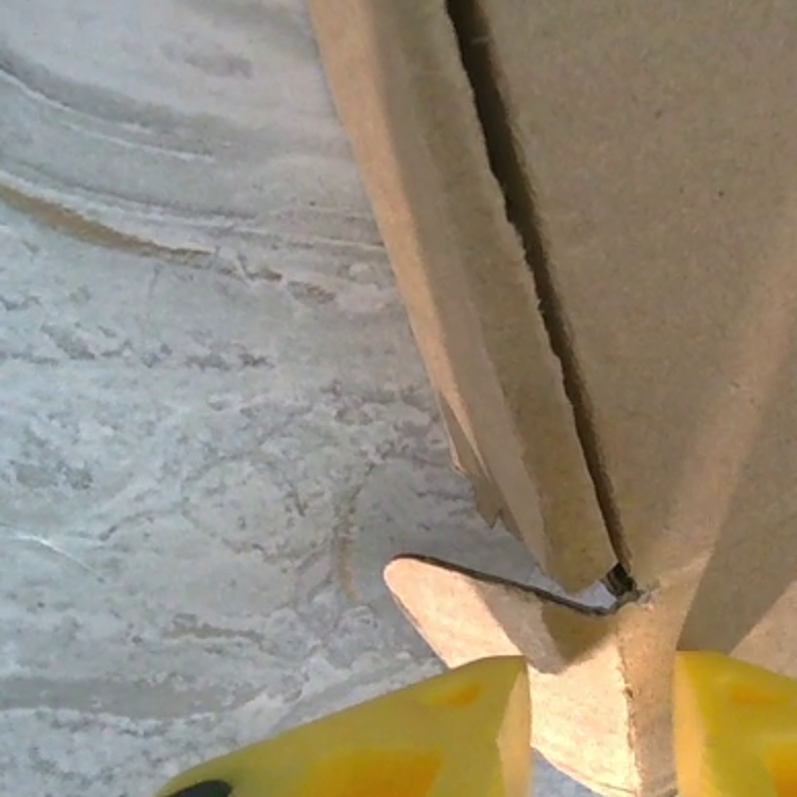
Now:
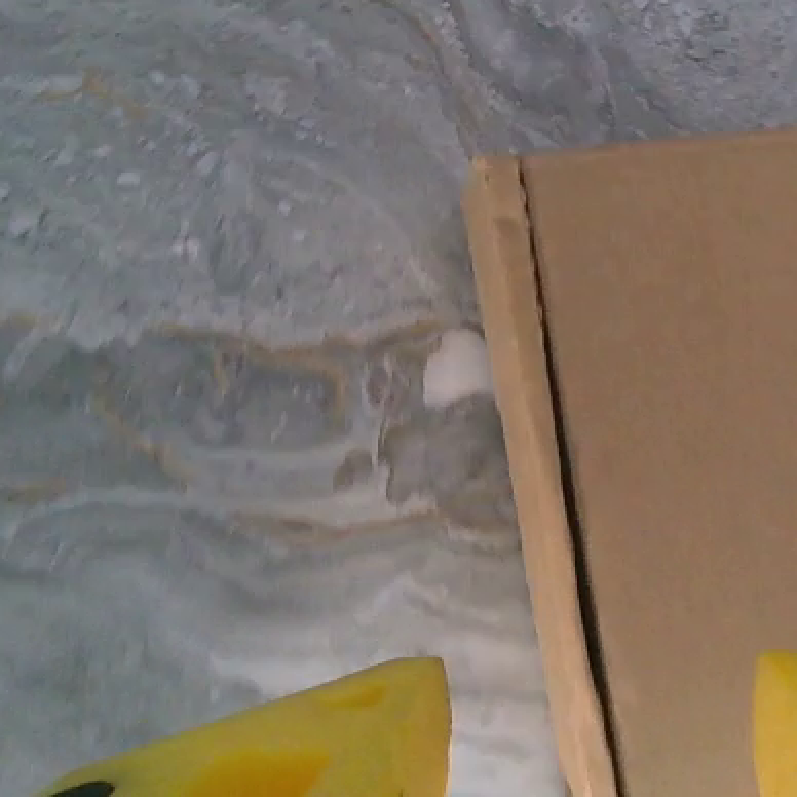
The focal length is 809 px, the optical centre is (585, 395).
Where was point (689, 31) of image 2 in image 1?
out of view
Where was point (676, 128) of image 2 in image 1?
out of view
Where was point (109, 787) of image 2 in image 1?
on the gripper
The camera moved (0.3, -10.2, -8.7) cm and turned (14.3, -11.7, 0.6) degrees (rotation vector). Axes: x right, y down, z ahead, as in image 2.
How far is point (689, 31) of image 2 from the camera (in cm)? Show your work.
Match in image 1: out of view, so can't triangulate
Depth ≈ 20.4 cm
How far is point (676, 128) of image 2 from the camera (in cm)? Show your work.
Match in image 1: out of view, so can't triangulate
Depth ≈ 20.3 cm
